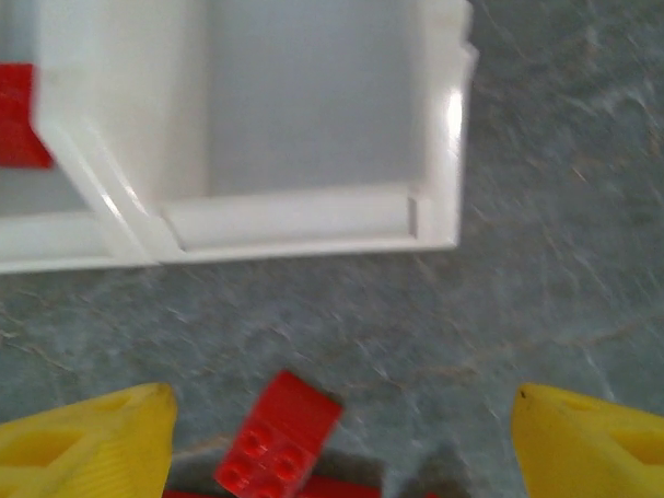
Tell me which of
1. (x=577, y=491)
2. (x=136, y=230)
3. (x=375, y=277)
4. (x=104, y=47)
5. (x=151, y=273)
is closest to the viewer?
(x=577, y=491)

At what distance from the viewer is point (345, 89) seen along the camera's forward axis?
0.20 m

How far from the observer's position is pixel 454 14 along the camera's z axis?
0.368 ft

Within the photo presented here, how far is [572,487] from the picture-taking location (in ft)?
0.23

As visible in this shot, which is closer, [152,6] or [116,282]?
[152,6]

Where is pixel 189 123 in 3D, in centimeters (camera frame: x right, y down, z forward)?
(-6.3, -5.6, 19.0)

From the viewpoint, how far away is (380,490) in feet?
0.59

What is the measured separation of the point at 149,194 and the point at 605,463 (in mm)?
152

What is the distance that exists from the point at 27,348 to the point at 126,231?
111mm

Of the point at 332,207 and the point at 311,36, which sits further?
the point at 311,36

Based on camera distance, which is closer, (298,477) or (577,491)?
(577,491)

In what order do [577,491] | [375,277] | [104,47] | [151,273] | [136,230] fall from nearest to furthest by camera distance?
1. [577,491]
2. [104,47]
3. [136,230]
4. [375,277]
5. [151,273]

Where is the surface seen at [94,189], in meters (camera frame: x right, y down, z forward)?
(-0.083, -0.021, 0.150)

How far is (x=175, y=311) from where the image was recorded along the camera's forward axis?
20.5 cm

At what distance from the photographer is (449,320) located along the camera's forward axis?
18.0 cm

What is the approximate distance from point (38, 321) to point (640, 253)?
0.920 feet

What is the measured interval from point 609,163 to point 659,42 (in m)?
0.06

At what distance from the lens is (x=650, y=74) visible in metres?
0.17

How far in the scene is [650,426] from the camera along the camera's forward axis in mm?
70

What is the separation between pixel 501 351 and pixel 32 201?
24.0 cm

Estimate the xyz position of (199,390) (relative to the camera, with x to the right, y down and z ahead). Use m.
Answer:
(-0.061, 0.065, 0.199)

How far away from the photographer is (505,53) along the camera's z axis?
0.609 feet

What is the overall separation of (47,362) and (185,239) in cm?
11.7
